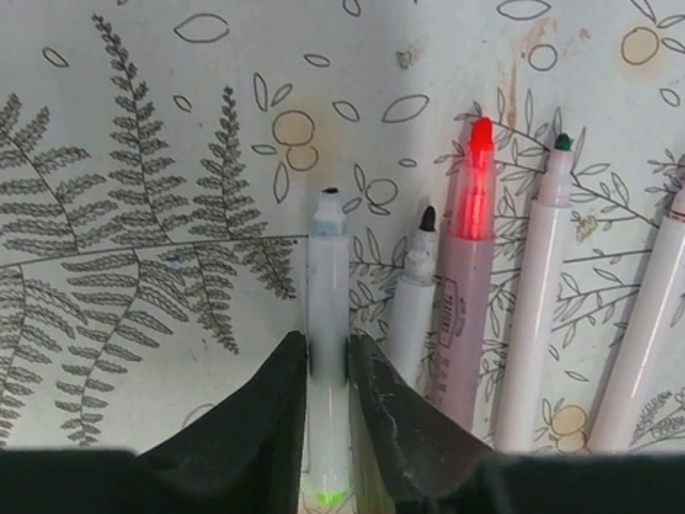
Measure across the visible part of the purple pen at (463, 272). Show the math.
Real span ≈ 1.1 cm
Edge pixels: (441, 271), (491, 274)
Span in pixels = sqrt((491 - 441)^2 + (274 - 271)^2) = 50 px
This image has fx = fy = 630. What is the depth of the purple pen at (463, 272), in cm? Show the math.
Depth = focal length * real span / span in pixels = 630 * 1.1 / 50 = 13.9 cm
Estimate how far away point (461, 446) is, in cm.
8.2
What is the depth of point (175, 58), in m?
0.126
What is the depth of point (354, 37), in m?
0.129
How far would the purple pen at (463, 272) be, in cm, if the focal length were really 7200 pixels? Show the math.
Depth = focal length * real span / span in pixels = 7200 * 1.1 / 50 = 158.4 cm
